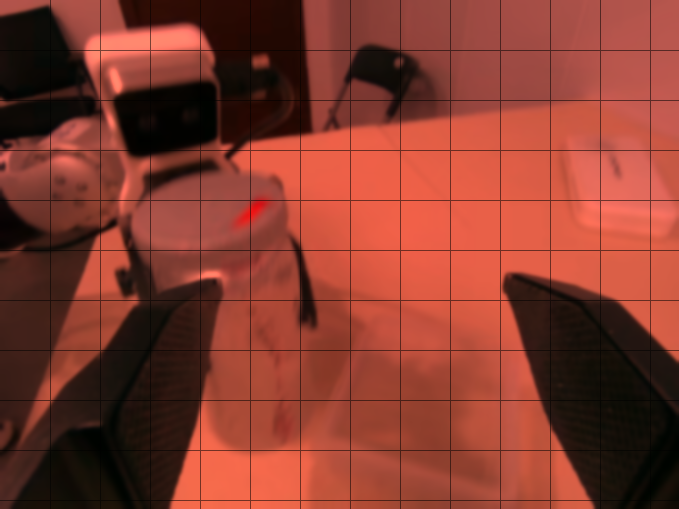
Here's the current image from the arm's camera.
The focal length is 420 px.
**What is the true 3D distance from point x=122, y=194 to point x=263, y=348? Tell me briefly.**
They're about 4.3 inches apart.

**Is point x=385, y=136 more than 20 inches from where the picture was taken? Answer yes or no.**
Yes

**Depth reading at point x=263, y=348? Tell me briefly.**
The depth is 6.5 inches.

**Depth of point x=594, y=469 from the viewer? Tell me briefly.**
Depth: 2.7 inches.

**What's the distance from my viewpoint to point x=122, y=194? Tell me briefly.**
8.1 inches or so.

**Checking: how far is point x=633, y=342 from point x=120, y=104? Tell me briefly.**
7.0 inches or so.

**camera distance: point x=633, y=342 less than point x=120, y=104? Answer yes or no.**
Yes

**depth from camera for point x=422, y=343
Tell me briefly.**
Maybe 12.7 inches.

